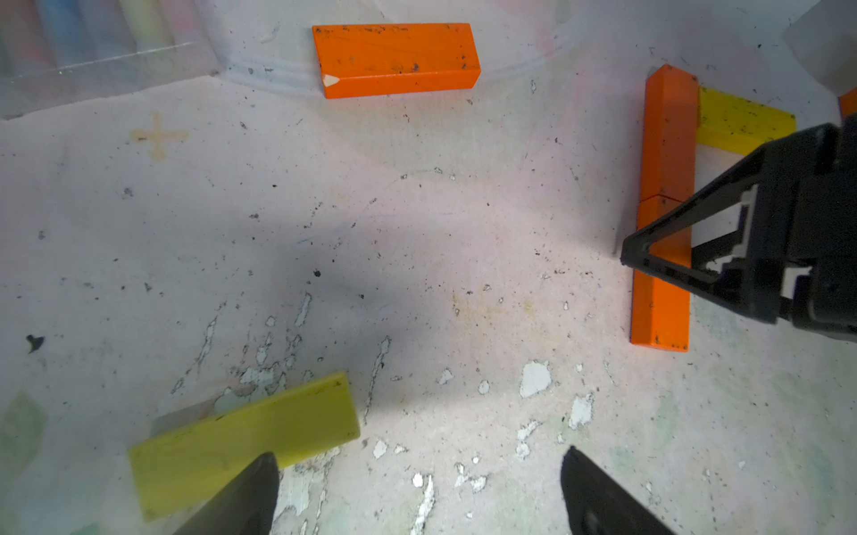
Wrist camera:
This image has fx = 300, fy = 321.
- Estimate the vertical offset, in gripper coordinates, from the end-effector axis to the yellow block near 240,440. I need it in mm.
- 24 mm down
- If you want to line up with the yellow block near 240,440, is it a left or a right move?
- left
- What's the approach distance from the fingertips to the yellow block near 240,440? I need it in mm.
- 24 mm
